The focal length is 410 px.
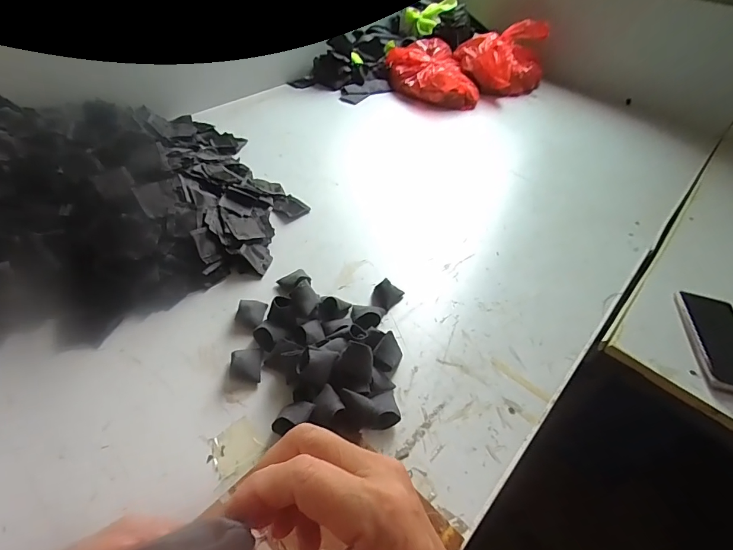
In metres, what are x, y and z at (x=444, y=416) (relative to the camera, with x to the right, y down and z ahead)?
(0.085, 0.158, 0.471)

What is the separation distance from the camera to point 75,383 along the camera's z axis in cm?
42.6

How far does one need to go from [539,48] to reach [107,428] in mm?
1362

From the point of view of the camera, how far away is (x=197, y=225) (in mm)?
549

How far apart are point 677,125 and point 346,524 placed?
1233 mm

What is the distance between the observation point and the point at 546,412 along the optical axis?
488 millimetres

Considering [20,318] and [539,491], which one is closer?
[20,318]

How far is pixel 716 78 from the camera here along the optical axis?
881 millimetres

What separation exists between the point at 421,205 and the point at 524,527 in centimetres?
76.9

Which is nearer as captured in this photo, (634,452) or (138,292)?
(138,292)

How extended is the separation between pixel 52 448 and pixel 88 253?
22.4cm

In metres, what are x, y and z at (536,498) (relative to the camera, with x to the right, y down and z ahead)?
(0.363, 0.484, 0.936)

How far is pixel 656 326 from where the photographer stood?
60.3cm

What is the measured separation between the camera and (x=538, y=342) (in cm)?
56.1

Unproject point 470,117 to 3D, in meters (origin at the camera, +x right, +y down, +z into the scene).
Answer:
(0.244, -0.380, 1.022)

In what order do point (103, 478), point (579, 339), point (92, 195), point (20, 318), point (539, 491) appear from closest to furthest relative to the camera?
point (103, 478), point (20, 318), point (92, 195), point (579, 339), point (539, 491)

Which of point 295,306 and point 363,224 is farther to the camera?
point 363,224

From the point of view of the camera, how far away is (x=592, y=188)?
851 millimetres

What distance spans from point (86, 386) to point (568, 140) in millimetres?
1016

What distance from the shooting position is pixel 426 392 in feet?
1.600

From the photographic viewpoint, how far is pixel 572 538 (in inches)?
35.28

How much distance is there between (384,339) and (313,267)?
175mm

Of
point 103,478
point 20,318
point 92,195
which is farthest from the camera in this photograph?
point 92,195
